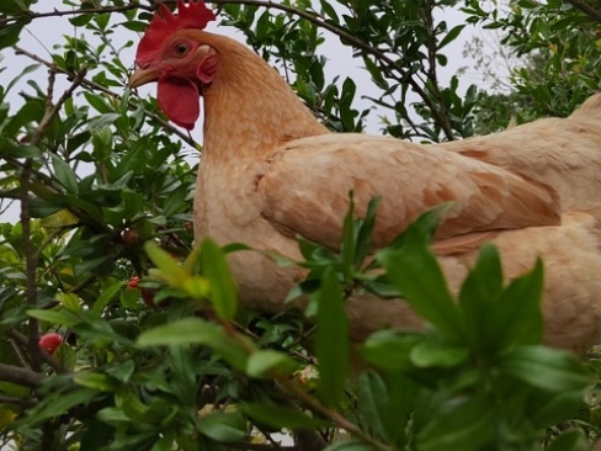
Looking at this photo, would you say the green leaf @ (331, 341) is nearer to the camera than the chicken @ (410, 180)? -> yep
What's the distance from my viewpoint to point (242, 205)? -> roughly 56.4 centimeters
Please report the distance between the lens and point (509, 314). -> roughly 28.4 centimeters
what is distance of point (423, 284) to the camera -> roughly 28.7 centimeters
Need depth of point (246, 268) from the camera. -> roughly 52.0 centimeters
